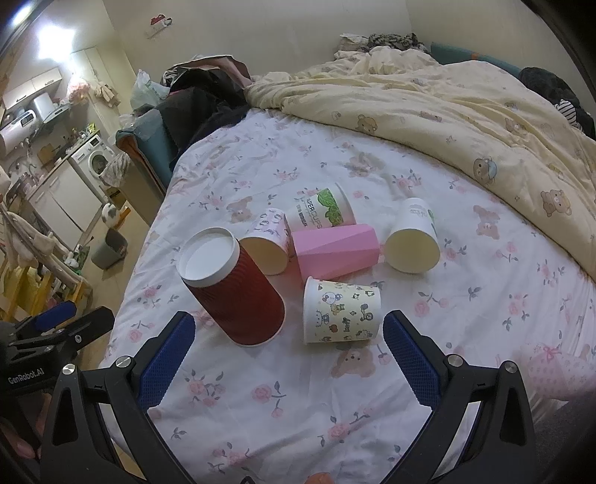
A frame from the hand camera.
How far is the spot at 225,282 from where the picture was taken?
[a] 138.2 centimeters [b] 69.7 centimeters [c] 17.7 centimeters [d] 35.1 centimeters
c
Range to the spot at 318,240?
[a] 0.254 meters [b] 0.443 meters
a
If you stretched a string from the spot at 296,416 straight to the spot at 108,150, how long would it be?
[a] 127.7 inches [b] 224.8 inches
a
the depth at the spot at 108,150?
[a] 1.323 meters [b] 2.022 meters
b
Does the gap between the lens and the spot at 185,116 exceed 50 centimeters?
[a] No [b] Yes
b
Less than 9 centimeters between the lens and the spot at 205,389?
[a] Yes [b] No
b
